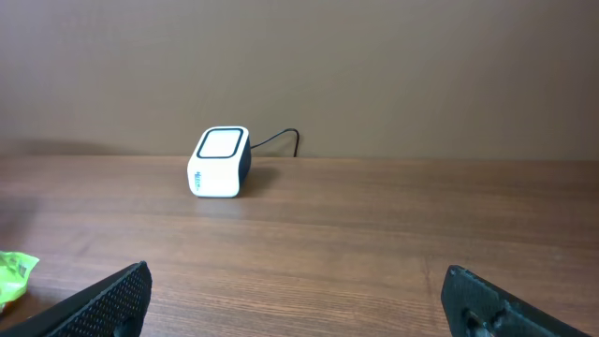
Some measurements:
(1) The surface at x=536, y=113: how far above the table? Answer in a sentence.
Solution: The surface at x=536, y=113 is 88 millimetres above the table.
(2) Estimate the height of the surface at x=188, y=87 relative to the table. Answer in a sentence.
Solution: Relative to the table, the height of the surface at x=188, y=87 is 150 millimetres.
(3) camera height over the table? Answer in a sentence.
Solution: The lens's height over the table is 259 millimetres.
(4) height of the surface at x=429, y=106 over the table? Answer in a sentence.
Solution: The surface at x=429, y=106 is 103 millimetres above the table.
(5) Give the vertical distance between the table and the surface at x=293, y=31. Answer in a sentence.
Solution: The surface at x=293, y=31 is 242 millimetres above the table.
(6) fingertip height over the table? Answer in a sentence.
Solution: To bring its tips level with the table, the hand must descend 186 millimetres.
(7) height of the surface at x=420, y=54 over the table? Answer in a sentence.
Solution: Relative to the table, the height of the surface at x=420, y=54 is 193 millimetres.
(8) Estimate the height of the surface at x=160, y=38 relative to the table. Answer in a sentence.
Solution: Measured up from the table, the surface at x=160, y=38 is at 247 millimetres.
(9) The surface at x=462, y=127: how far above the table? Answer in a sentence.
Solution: The surface at x=462, y=127 is 63 millimetres above the table.
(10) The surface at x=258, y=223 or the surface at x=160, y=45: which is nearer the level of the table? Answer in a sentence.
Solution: Of the surface at x=258, y=223 and the surface at x=160, y=45, the surface at x=258, y=223 is lower.
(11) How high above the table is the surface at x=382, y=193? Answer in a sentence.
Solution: The surface at x=382, y=193 is 0 millimetres above the table.
